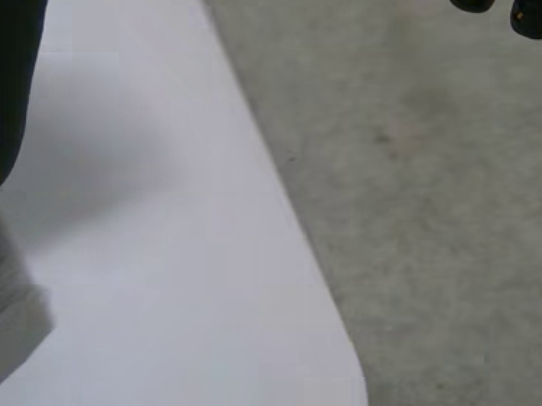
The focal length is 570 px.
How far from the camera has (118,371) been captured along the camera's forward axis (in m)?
0.273

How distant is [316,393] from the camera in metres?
0.472

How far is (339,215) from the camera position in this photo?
0.556 meters

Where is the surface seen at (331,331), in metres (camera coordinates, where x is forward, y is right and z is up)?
(0.548, 0.057, -0.121)

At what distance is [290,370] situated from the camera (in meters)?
0.440

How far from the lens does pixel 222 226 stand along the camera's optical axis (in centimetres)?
41.6

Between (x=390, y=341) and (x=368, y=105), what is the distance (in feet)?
0.787

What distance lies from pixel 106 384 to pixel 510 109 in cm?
39.0

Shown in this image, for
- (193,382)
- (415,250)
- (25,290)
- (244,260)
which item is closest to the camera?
(25,290)

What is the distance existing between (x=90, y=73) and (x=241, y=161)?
0.175 meters

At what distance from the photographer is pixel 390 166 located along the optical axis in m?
0.527

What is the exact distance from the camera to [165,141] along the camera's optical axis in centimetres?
38.7

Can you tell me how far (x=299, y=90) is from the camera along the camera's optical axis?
53.0 centimetres

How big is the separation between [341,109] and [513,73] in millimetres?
153

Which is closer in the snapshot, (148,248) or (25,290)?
(25,290)

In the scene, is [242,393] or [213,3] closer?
[242,393]

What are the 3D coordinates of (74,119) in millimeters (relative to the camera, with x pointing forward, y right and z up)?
(309, -105, 45)

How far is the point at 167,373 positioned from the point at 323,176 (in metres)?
0.289

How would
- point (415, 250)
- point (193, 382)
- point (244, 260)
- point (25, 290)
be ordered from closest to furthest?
point (25, 290)
point (193, 382)
point (244, 260)
point (415, 250)

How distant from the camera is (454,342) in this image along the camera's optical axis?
1.841 ft

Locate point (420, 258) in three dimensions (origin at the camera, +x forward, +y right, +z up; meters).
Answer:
(0.545, 0.144, -0.053)

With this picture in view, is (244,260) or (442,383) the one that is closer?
(244,260)

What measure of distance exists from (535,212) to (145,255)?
355 millimetres
